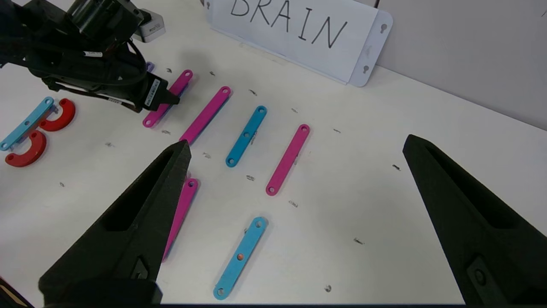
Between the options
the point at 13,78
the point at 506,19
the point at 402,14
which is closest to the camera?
the point at 506,19

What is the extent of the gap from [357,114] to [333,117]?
4.0 cm

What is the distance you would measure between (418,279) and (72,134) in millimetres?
592

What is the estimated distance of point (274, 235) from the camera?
1.302 feet

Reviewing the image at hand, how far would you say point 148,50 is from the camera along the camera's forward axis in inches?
21.52

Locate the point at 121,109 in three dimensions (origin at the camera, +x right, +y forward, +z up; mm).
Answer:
(-276, 499, 86)

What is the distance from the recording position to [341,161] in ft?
1.413

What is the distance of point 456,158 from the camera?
1.379ft

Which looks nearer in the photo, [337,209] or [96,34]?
[96,34]

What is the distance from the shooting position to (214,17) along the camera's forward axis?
54.0cm

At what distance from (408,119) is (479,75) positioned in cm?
11.3

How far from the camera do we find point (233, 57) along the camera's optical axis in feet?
1.719

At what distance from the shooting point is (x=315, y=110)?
468 mm

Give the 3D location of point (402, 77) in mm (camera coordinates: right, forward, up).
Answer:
(220, 479, 138)

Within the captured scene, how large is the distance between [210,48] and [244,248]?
14.89 inches

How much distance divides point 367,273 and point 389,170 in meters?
0.153

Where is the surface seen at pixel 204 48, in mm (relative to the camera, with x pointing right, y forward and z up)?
(-137, 538, 211)

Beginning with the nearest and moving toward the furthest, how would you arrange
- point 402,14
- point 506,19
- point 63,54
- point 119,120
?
point 63,54 < point 506,19 < point 402,14 < point 119,120

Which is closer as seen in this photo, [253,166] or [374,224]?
[374,224]

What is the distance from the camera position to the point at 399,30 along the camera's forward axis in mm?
414

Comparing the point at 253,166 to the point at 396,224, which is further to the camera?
the point at 253,166

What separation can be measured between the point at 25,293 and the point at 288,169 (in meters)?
0.418

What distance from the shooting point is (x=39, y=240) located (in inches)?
16.57
